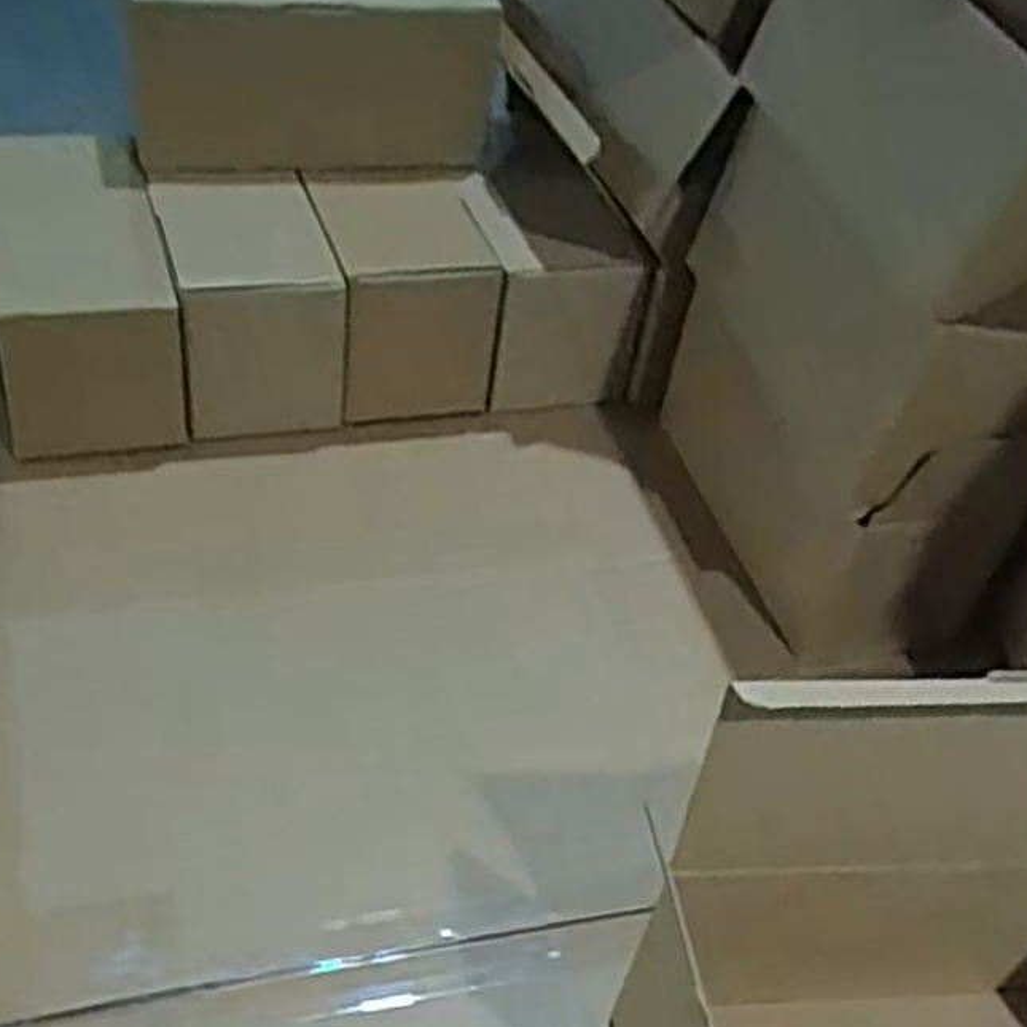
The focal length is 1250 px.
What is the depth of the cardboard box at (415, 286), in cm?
78.0
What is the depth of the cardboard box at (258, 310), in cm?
74.7
